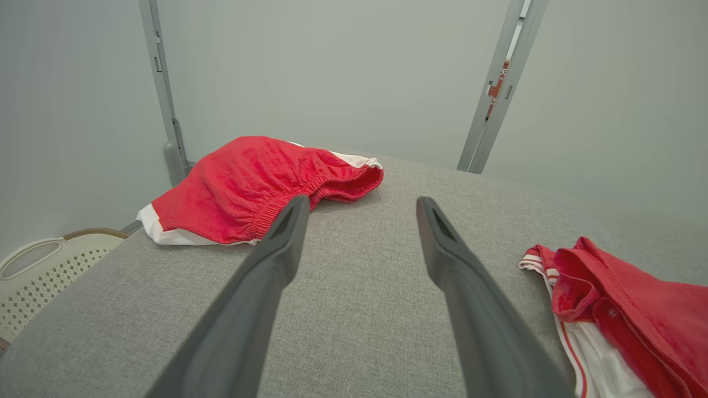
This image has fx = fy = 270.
the spot at pixel x=629, y=242 or the spot at pixel x=63, y=29 farther away: The spot at pixel x=63, y=29.
lens-to-spot at pixel x=329, y=66 distance: 0.77 meters.
viewer distance to the spot at pixel x=337, y=142: 0.88 meters.
range to the spot at pixel x=217, y=25: 0.78 meters.
Euclidean distance the spot at pixel x=329, y=66 to the spot at pixel x=629, y=242: 0.75 meters.
